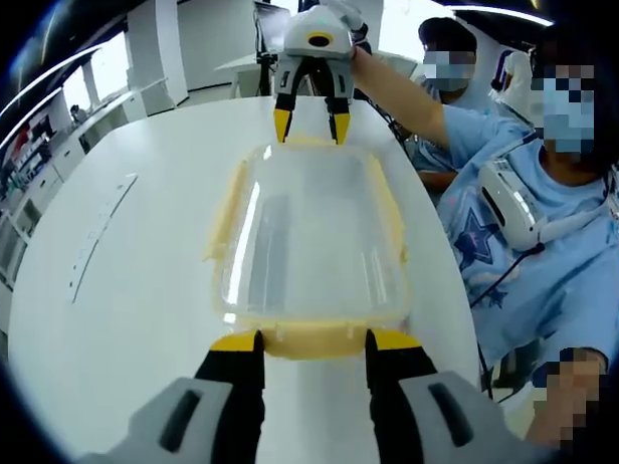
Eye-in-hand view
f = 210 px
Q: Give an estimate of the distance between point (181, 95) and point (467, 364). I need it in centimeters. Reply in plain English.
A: Estimated: 476.8 cm.
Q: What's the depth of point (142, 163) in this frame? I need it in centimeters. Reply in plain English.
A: I'd say 36.6 cm.
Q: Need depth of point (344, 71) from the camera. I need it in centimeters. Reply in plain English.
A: Approximately 20.9 cm.
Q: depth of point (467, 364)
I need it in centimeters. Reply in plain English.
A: The camera is 14.3 cm from point (467, 364).
